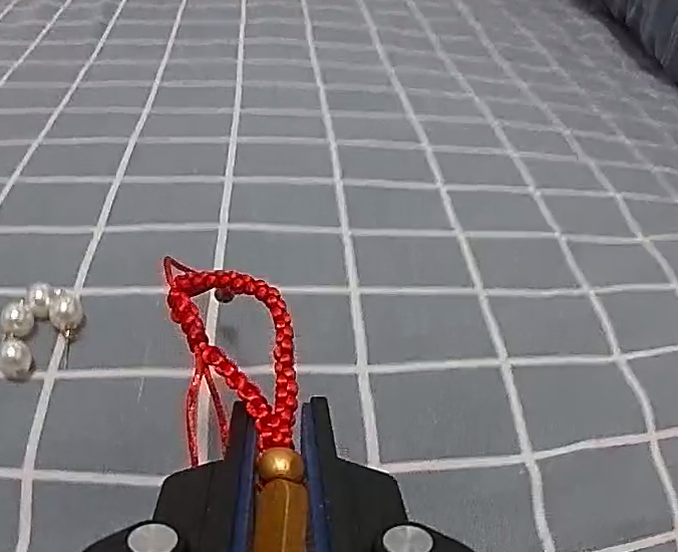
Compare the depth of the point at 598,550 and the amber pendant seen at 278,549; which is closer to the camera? amber pendant seen at 278,549
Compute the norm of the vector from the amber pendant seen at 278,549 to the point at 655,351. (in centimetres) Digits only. 18
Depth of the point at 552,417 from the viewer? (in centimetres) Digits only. 19
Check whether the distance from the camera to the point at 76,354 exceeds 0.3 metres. No
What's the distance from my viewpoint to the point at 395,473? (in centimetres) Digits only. 17
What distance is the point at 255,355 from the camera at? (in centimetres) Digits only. 20
